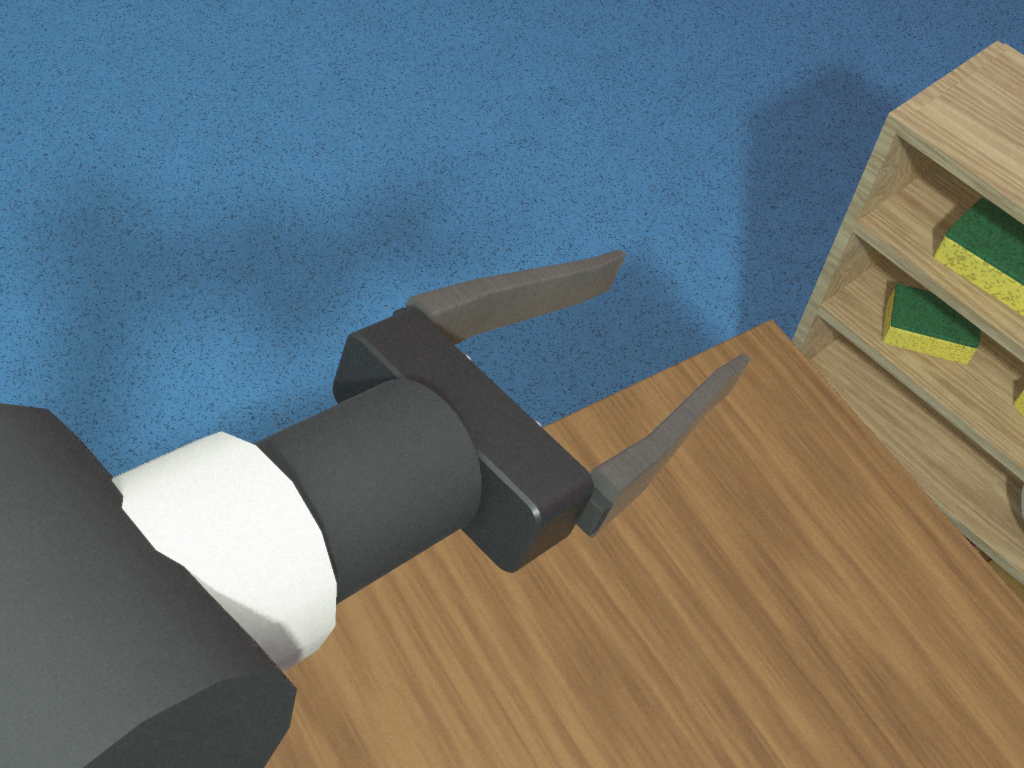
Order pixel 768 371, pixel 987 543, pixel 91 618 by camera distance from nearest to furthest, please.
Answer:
pixel 91 618 → pixel 768 371 → pixel 987 543

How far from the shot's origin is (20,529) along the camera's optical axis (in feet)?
0.893

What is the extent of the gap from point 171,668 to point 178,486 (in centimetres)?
6.1

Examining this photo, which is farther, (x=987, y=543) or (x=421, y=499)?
(x=987, y=543)

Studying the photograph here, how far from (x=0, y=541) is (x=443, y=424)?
136mm

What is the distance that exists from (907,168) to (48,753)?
1.154 metres

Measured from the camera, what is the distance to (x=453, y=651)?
2.440 ft

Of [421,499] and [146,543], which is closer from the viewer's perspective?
[146,543]

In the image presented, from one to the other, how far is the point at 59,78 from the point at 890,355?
4.955 ft

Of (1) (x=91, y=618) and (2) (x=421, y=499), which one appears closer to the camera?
(1) (x=91, y=618)

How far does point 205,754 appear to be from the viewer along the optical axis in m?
0.282

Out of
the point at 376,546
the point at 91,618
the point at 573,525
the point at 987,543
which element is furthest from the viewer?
the point at 987,543

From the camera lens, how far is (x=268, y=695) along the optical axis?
0.941ft

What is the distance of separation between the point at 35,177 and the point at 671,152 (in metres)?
1.059

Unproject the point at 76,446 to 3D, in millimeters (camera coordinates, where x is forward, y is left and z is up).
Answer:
(309, 112, -16)

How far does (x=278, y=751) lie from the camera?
27.59 inches

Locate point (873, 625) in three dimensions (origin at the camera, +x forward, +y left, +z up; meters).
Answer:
(0.773, -0.232, -0.155)

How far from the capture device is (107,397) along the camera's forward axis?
1.720 metres

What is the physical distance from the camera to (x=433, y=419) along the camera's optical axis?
1.192 ft

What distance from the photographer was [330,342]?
5.916 feet

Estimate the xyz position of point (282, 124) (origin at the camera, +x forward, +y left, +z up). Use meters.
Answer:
(2.063, 0.393, 0.444)

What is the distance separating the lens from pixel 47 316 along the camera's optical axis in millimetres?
1795

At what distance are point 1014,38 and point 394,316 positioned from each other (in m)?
2.276
